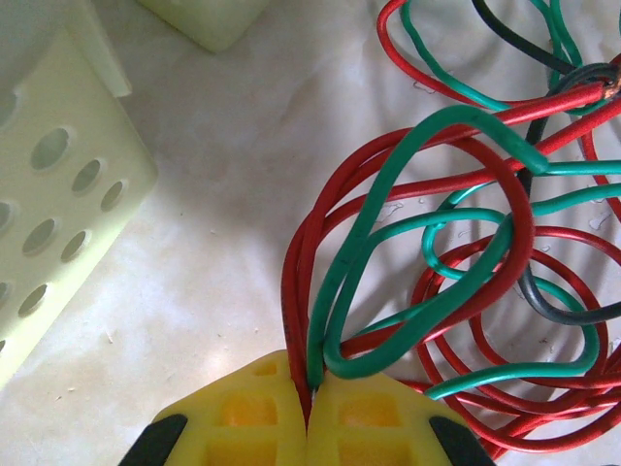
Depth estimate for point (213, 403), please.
Around 6.8 centimetres.
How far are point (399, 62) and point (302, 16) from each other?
Around 3.8 centimetres.
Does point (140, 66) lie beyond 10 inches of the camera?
No.
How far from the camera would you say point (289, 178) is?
Around 12.3 centimetres.
